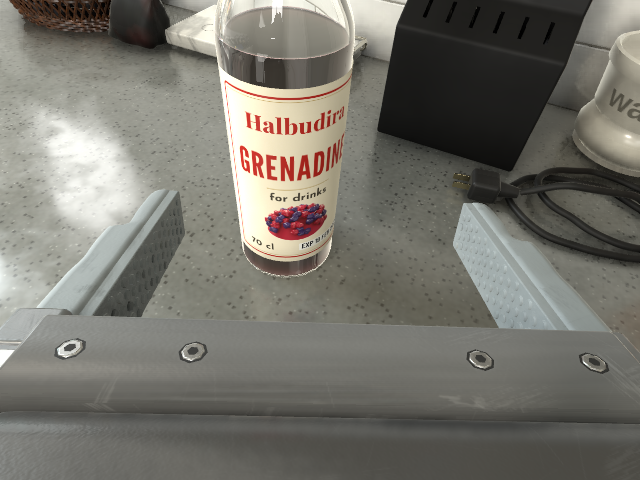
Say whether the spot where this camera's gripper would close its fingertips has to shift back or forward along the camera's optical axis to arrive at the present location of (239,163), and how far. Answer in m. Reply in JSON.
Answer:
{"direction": "forward", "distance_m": 0.076}

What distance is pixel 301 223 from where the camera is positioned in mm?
264

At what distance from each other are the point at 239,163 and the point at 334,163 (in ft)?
0.186

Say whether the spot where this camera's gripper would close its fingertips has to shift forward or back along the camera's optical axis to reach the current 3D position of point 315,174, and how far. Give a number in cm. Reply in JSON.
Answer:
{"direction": "forward", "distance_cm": 7.4}

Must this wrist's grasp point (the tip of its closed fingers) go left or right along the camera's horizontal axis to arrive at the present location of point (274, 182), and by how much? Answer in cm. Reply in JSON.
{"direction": "left", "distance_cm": 2.7}

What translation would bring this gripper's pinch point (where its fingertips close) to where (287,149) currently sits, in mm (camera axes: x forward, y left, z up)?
(55, 18, 40)

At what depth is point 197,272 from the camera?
0.310 meters

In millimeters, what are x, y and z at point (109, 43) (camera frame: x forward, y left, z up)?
(559, 291, 272)

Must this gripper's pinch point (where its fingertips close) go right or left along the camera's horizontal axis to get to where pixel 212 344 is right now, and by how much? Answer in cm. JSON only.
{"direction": "left", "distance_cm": 2.0}

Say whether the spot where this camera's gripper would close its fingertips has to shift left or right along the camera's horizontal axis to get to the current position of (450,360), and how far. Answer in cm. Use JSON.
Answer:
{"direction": "right", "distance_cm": 2.2}

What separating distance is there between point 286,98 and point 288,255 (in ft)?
0.394

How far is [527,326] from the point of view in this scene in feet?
0.366

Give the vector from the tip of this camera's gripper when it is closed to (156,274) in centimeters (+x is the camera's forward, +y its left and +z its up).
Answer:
(-2.8, 5.5, -2.0)

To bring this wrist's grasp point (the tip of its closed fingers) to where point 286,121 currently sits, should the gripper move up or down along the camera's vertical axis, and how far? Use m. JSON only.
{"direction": "up", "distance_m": 0.052}

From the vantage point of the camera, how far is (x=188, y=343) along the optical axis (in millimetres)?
71

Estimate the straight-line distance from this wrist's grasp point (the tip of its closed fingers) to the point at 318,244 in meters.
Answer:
0.128

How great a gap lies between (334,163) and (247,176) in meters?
0.053

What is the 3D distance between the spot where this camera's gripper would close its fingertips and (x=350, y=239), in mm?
179

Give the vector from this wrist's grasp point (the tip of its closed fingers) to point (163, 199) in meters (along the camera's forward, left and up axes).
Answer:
(-0.015, 0.058, 0.006)

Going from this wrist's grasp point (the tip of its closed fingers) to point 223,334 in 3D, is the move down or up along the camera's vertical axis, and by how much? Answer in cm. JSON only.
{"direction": "down", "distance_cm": 2.6}
